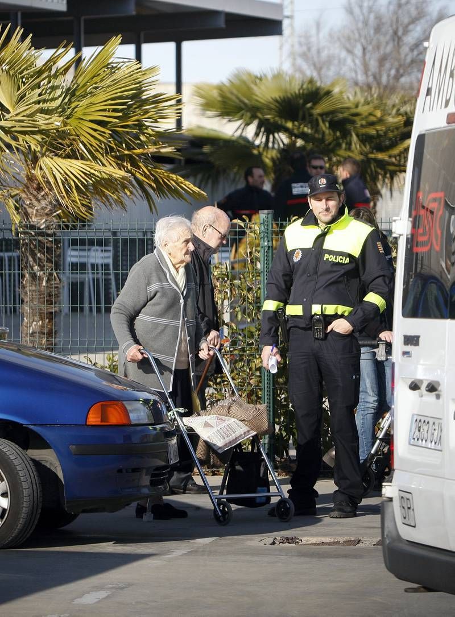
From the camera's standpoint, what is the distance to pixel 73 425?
1220 centimetres

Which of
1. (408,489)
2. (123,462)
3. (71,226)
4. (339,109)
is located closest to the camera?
(408,489)

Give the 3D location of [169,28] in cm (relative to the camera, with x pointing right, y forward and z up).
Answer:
(-124, 4791, 602)

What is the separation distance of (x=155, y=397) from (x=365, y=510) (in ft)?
7.81

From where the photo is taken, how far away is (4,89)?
2073 centimetres

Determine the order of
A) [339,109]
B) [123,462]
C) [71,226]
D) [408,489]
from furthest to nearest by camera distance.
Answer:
1. [339,109]
2. [71,226]
3. [123,462]
4. [408,489]

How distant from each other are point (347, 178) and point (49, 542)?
12.5 metres

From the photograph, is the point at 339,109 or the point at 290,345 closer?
the point at 290,345

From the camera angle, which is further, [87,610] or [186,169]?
[186,169]

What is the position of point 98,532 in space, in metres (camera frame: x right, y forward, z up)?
(-0.80, 13.81, -1.39)

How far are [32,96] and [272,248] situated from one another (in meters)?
3.89

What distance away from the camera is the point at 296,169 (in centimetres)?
2870

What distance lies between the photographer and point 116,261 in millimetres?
18781

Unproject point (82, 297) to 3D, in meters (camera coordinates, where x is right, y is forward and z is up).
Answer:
(-1.22, 18.77, 0.09)

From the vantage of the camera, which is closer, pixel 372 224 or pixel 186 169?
pixel 372 224

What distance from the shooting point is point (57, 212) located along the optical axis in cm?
2070

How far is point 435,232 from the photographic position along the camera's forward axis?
878 cm

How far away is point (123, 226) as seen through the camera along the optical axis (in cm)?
1856

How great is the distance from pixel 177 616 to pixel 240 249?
8747 millimetres

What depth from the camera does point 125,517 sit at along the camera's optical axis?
15.0 metres

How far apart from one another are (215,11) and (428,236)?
3815 centimetres

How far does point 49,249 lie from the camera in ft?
63.7

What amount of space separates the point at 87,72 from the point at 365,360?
5.95 metres
